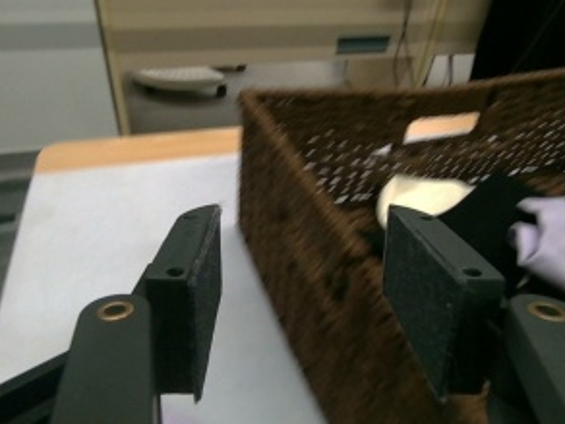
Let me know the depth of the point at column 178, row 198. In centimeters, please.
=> Around 39.3 centimeters.
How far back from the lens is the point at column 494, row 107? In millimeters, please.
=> That's 388 millimeters.
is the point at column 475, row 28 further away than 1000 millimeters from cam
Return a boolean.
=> true
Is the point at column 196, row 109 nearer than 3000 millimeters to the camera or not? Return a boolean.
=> true
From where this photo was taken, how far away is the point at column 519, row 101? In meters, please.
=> 0.395 meters from the camera.
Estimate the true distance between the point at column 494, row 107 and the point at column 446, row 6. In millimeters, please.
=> Approximately 1427 millimeters.
